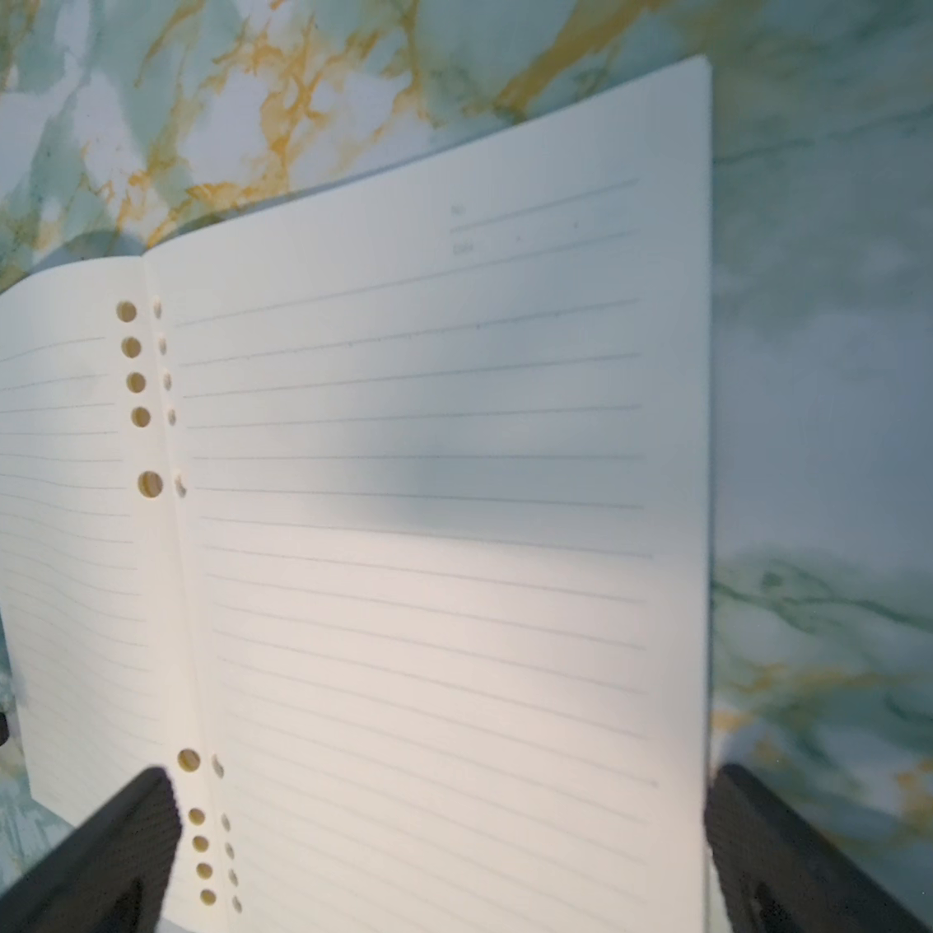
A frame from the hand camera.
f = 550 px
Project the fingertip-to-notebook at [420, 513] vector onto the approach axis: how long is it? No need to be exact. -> 4cm
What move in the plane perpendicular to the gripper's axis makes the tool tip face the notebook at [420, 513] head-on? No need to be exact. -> 0cm to the left and 3cm up
